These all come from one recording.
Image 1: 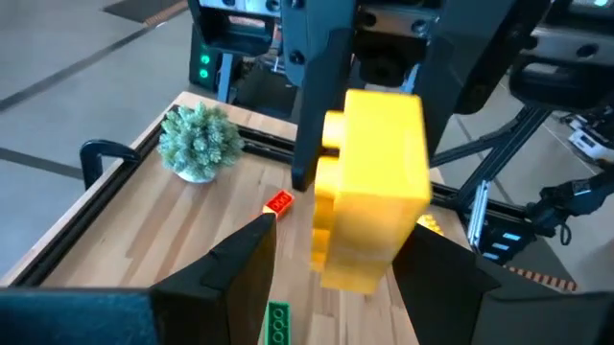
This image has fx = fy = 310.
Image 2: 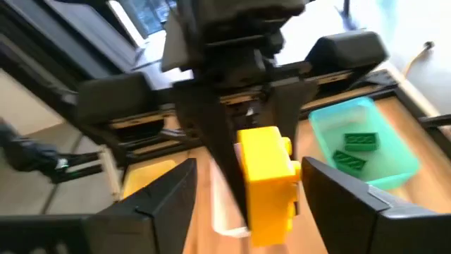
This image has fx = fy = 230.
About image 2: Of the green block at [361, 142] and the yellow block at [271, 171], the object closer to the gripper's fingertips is the yellow block.
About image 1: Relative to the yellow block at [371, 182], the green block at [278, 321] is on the left in the image.
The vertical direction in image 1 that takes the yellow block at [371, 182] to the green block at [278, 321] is down.
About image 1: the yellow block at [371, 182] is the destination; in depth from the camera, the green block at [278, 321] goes closer
